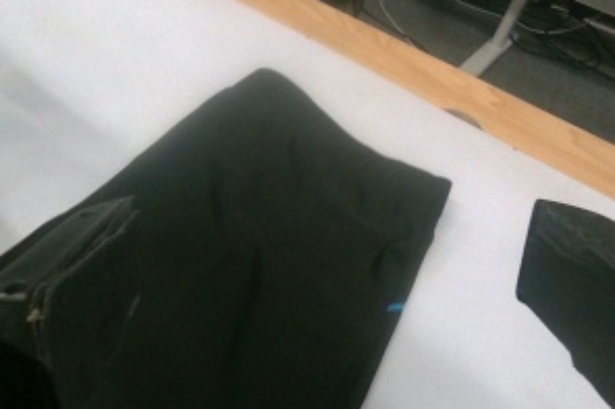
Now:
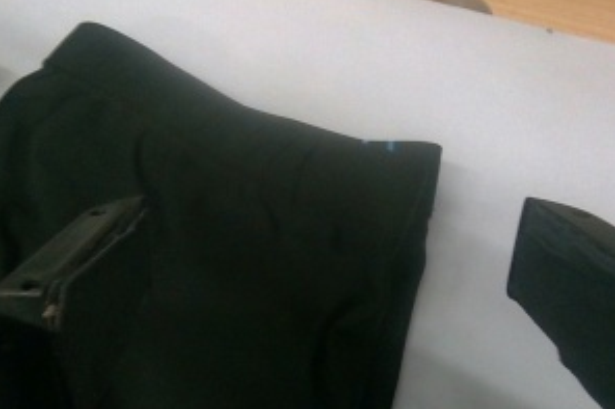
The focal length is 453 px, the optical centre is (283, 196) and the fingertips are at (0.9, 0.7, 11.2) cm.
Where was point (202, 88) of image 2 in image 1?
[330, 120]
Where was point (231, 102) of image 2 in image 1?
[345, 134]
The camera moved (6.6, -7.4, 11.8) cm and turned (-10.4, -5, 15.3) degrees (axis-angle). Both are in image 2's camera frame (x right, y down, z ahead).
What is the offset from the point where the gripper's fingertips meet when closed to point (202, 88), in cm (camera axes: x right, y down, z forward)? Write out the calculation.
Same point in image 1: (330, 120)
Lens distortion: small
With the camera's turn undone = (330, 120) rotated by (10.4, 5, -15.3) degrees = (339, 15)
Disparity in x = 339 - 202 = 137 px
Pixels from centre = 339 - 283 = 56 px
Depth = (focal length * move right - pixels from centre * move ahead) / disparity = (453 * 6.6 - 56 * 11.8) / 137 = (2989.8 - 660.8) / 137 = 2329 / 137 = 17.0 cm
Right of the camera = (x - centre x) * depth / focal length = (202 - 283) * 17.0 / 453 = -3.0 cm
Down from the camera = (y - centre y) * depth / focal length = (88 - 196) * 17.0 / 453 = -4.1 cm
From the fingertips = (right, down, depth) - fingertips = (-3.0, -4.1, 17.0) - (0.9, 0.7, 11.2) = (-3.9, -4.8, 5.8) cm
Is that point where the fingertips would close? no
